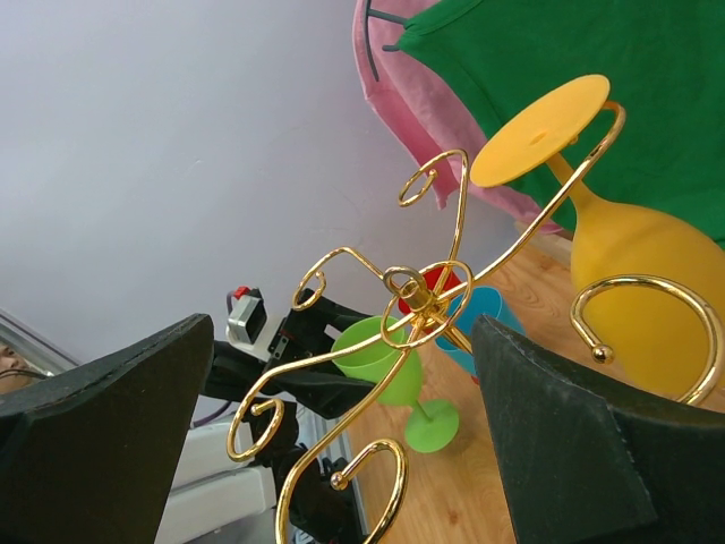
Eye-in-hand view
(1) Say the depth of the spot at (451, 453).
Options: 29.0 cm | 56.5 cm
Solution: 56.5 cm
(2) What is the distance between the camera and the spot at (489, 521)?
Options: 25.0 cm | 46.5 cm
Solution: 46.5 cm
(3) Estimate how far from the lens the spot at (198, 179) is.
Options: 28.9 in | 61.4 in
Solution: 28.9 in
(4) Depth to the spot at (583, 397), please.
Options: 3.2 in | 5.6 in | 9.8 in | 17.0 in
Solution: 3.2 in
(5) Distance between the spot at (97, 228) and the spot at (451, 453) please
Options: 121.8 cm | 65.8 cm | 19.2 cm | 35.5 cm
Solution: 65.8 cm
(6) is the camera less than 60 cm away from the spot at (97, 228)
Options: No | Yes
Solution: No
